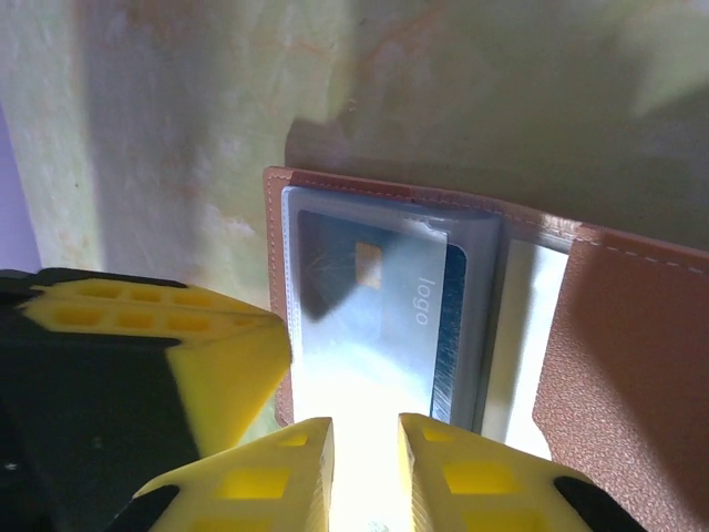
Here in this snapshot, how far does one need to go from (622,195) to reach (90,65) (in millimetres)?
270

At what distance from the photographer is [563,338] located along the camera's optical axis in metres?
0.08

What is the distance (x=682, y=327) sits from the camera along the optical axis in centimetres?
6.9

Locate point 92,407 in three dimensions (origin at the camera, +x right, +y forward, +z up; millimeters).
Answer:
(-56, 89, -29)

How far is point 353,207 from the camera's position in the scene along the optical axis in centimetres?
10.6

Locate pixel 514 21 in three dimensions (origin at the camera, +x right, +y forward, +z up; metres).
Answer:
(0.031, 0.085, 0.049)

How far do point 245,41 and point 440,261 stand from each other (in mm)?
104

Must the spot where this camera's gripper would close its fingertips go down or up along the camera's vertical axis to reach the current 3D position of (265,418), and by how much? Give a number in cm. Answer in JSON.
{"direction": "down", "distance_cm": 3.3}

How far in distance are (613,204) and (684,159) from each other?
13 millimetres

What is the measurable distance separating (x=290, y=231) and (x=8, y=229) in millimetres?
540

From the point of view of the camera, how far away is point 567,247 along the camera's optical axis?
8.1 centimetres

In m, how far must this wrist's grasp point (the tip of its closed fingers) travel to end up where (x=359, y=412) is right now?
0.03

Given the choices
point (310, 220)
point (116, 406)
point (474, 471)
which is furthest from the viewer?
point (310, 220)

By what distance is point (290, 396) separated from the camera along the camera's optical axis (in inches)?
6.48

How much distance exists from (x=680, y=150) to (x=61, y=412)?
0.13 metres

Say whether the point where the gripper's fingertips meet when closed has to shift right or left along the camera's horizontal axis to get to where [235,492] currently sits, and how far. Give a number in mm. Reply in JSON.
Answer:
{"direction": "left", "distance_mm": 22}

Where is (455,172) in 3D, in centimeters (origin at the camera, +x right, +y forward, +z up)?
(2.3, 10.2, 2.2)

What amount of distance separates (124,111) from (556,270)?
0.736ft

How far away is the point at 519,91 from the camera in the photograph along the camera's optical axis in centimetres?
8.8

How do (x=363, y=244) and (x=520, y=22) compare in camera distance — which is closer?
(x=520, y=22)

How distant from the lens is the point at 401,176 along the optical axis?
0.11 m

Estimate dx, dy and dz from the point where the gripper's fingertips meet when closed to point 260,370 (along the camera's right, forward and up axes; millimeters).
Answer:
(-28, 22, 9)

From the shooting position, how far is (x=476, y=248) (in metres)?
0.09

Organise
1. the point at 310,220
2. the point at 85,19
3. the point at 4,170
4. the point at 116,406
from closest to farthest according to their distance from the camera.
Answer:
the point at 116,406 < the point at 310,220 < the point at 85,19 < the point at 4,170

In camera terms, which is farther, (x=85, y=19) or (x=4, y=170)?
(x=4, y=170)

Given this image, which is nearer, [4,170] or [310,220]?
[310,220]

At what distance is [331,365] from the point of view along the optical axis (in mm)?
130
